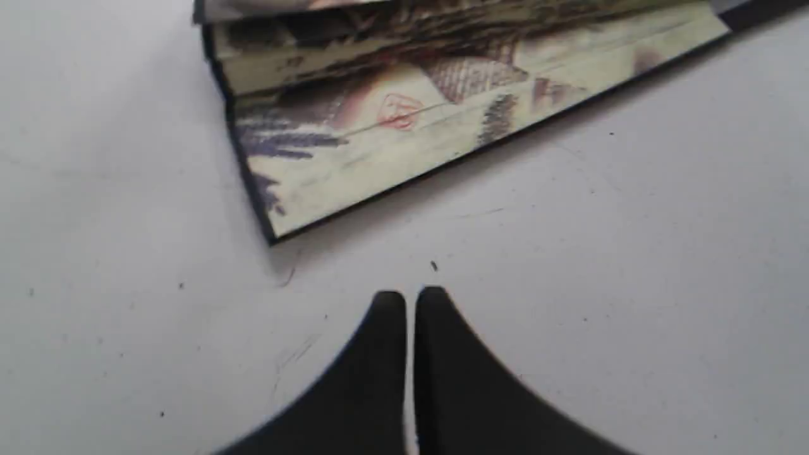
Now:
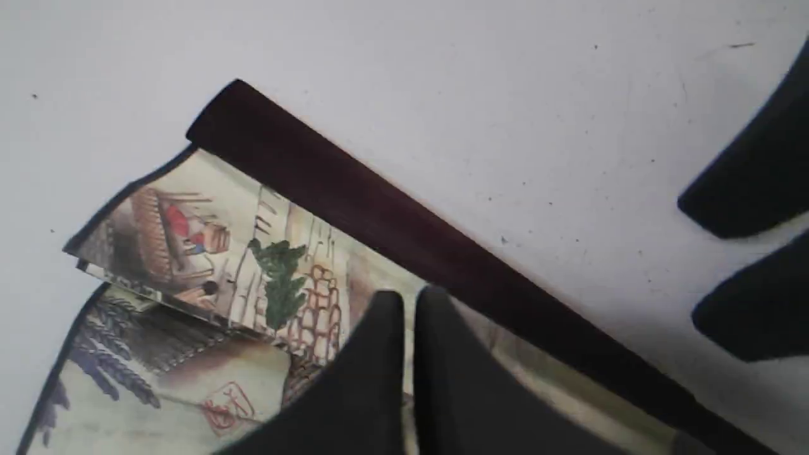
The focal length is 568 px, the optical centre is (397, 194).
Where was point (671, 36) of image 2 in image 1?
out of view
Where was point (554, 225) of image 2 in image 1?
out of view
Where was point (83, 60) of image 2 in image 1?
out of view
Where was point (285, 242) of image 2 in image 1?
out of view
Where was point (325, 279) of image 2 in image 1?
out of view
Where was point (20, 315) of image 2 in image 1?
out of view
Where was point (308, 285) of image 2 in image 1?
out of view
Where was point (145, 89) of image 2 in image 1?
out of view
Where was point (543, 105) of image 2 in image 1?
out of view
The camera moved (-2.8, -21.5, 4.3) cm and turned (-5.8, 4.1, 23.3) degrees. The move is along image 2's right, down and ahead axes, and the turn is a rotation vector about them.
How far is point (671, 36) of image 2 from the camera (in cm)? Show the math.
Match in image 1: out of view, so can't triangulate
Depth ~ 22.5 cm
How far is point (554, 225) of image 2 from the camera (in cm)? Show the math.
Match in image 1: out of view, so can't triangulate
Depth ~ 21.0 cm
